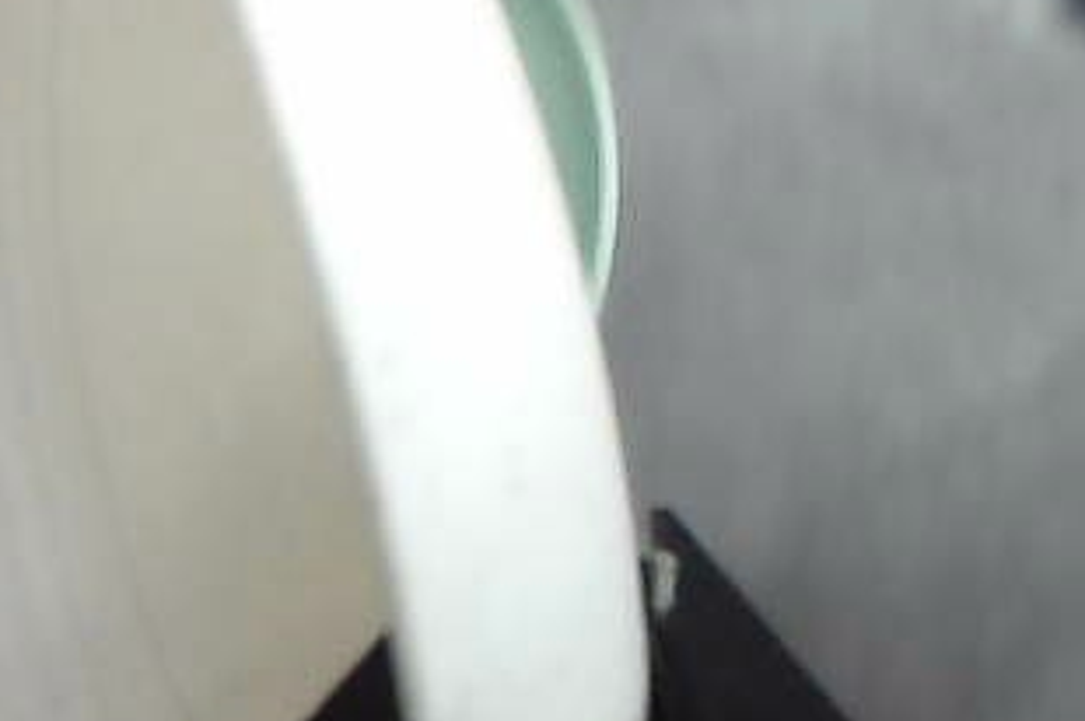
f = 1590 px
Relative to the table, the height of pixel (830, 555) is zero centimetres.
